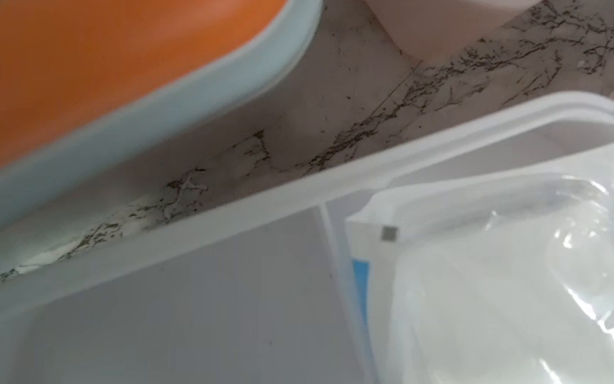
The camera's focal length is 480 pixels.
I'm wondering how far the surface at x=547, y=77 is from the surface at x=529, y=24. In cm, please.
Roughly 2.6 cm.
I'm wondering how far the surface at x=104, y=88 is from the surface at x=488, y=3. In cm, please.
Roughly 10.0 cm.
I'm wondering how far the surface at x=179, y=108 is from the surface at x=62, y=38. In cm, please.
Roughly 1.8 cm.
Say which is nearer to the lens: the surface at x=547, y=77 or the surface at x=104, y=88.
The surface at x=104, y=88.
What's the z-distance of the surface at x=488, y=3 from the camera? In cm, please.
Roughly 12.2 cm.
